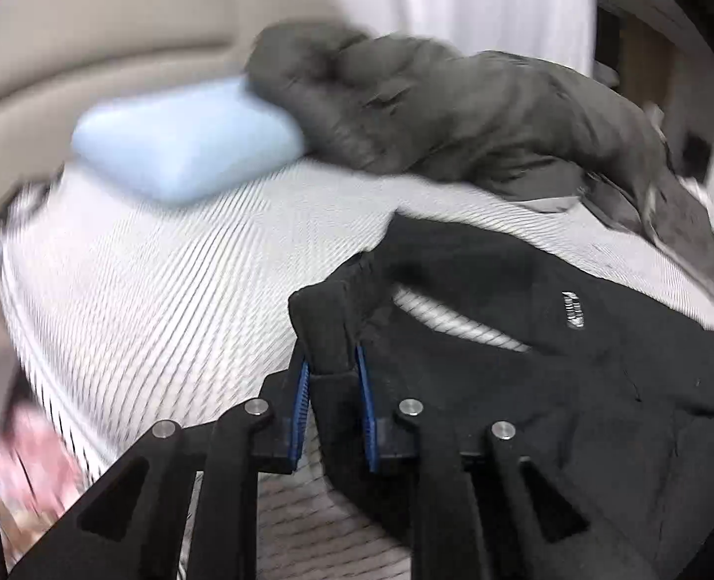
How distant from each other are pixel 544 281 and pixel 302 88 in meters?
0.53

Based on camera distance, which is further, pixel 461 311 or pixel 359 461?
pixel 461 311

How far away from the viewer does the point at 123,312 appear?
209mm

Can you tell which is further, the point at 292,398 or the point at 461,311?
the point at 461,311

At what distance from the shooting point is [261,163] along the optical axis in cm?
46.9

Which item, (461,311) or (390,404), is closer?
(390,404)

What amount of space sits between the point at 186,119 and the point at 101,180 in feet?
0.64

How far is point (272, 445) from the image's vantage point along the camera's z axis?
6.8 centimetres

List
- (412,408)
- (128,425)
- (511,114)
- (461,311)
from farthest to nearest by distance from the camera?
1. (511,114)
2. (461,311)
3. (128,425)
4. (412,408)

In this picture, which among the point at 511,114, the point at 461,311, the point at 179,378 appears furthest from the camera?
the point at 511,114

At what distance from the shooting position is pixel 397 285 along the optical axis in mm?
290

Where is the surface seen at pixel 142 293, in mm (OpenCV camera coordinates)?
(-194, 6, 230)

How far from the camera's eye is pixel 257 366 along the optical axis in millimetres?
205

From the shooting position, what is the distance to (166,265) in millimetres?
267

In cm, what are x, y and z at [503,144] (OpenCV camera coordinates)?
(28.4, -26.8, 48.7)

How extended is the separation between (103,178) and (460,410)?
23.79 inches

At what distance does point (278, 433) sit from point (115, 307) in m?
0.24

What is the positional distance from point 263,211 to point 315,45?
449 millimetres

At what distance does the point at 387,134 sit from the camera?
0.54 metres

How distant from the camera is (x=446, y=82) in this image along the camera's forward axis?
18.29 inches

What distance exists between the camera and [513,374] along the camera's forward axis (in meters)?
0.20

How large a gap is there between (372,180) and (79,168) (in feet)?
2.00

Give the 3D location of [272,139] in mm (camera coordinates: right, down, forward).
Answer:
(-147, -264, 480)
